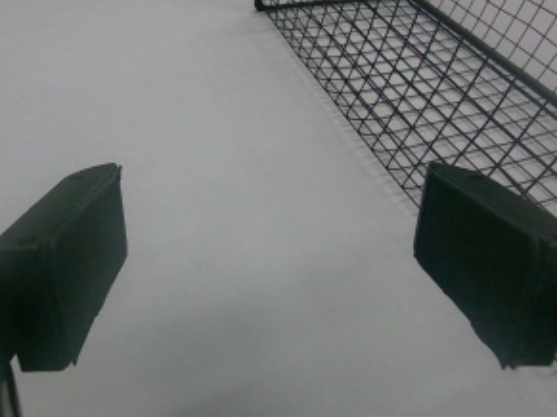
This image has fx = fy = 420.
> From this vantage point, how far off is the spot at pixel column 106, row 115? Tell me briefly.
Looking through the camera, the spot at pixel column 106, row 115 is about 21.3 centimeters away.
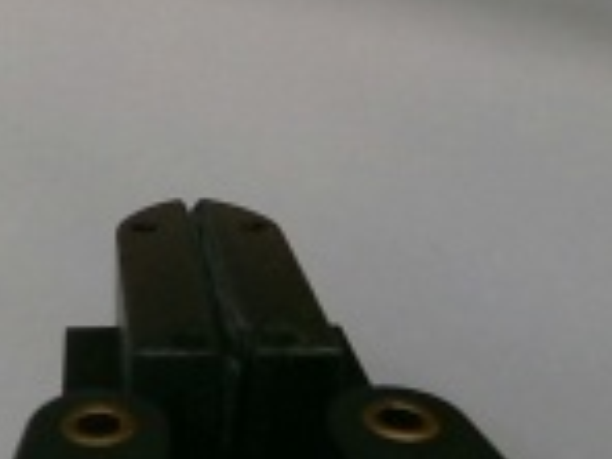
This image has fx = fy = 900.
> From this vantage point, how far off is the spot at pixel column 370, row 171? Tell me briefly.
Looking through the camera, the spot at pixel column 370, row 171 is about 19.8 centimeters away.
